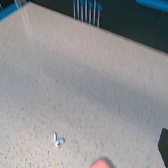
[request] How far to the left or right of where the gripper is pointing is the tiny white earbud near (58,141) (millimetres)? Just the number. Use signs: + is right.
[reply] -31
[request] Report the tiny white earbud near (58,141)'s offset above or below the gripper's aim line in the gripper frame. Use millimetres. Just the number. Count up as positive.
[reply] -251
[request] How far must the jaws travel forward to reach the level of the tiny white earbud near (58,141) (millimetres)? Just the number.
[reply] 229
